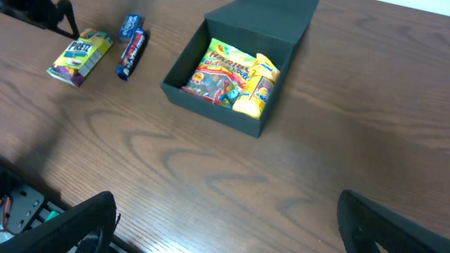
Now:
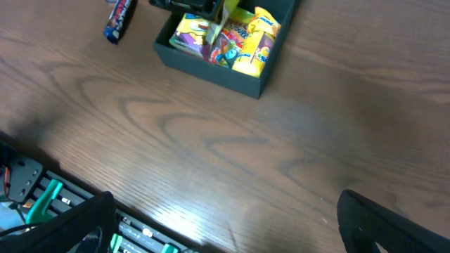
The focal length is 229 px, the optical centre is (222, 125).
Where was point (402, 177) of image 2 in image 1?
hidden
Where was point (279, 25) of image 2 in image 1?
[278, 71]
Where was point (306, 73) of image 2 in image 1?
[303, 114]
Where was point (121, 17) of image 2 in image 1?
[132, 57]
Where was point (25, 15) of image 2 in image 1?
[44, 51]
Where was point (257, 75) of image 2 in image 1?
[257, 117]
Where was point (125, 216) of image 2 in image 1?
[121, 251]
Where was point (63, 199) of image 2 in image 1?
hidden
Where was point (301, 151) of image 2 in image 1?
[300, 191]
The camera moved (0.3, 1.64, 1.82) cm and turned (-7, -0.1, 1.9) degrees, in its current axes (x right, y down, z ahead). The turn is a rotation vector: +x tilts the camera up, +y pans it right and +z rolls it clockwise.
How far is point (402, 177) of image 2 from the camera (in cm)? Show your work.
Match in image 1: hidden, so can't triangulate
Estimated depth ~ 36.4 cm
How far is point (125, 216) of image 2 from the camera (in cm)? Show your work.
Match in image 1: (121, 251)
Lens distortion: small
Without the rotation = (121, 251) rotated by (7, 0.1, -1.9) degrees = (131, 220)
Parallax in x = 131 - 125 = 6 px, too small to triangulate
Estimated depth ~ 37.0 cm
